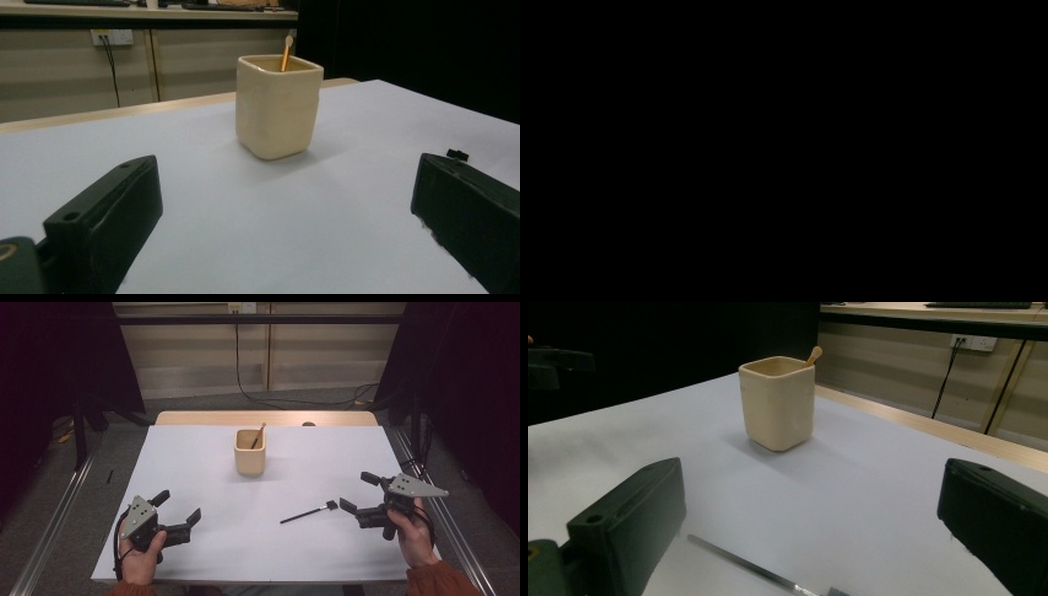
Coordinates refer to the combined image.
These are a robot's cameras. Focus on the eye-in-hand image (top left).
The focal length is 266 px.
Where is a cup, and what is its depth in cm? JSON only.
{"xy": [279, 107], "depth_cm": 28.2}
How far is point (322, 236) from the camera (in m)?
0.229
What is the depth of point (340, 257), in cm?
21.1
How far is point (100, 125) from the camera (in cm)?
37.5
